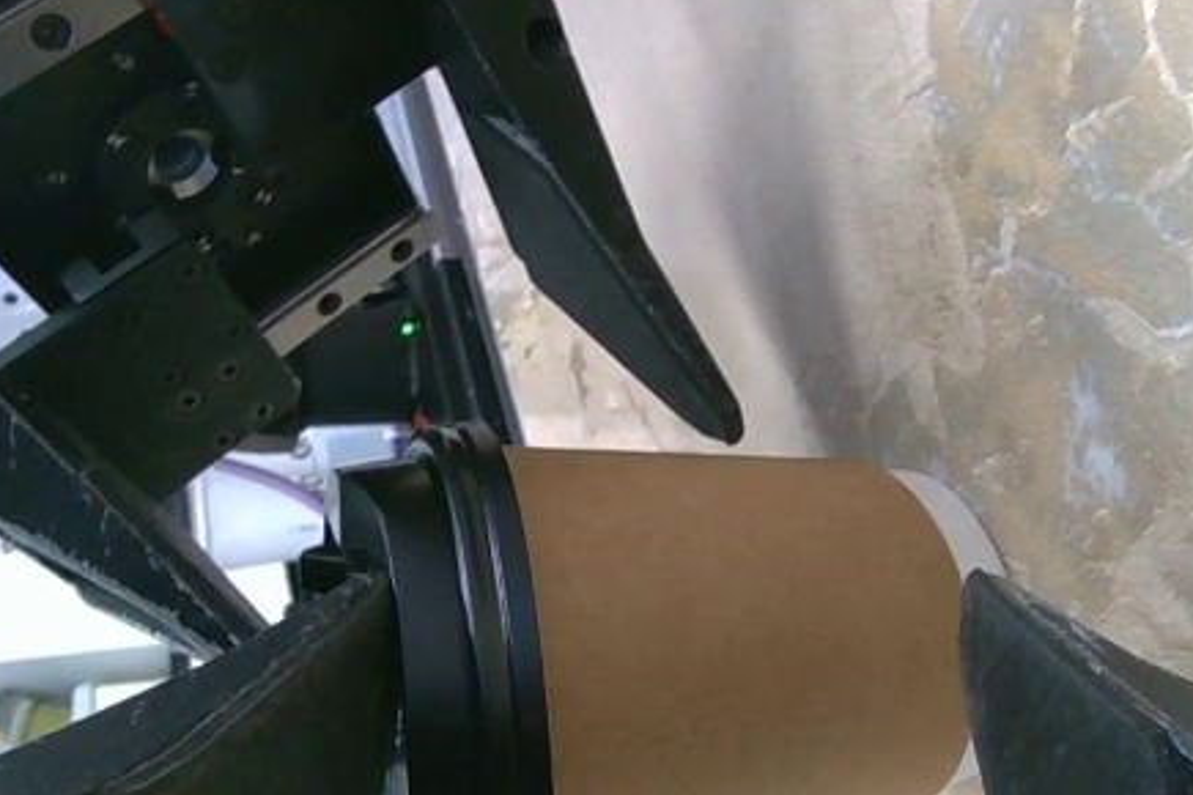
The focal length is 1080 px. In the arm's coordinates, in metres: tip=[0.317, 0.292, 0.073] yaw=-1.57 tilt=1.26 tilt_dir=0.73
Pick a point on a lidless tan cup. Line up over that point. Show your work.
Lidless tan cup: pixel (684, 664)
Spot straight below the gripper: (685, 593)
Offset right in the image ≈ 0.001 m
Offset up in the image ≈ -0.010 m
Image right, in the arm's axes = (cos(yaw), sin(yaw)) = (cos(-1.57), sin(-1.57)) = (0.001, -1.000)
Image up, in the arm's axes = (-sin(yaw), cos(yaw)) = (1.000, 0.001)
Move = offset right × image right + offset up × image up = 0.001 × (0.001, -1.000) + (-0.010) × (1.000, 0.001) = (-0.010, -0.001) m
Target = tip + move = (0.317, 0.292) + (-0.010, -0.001) = (0.307, 0.291) m
Distance to move = √((-0.010)² + (-0.001)²) = 0.010 m
Lined up already (within 0.02 m)? 0.010 < 0.02, so yes
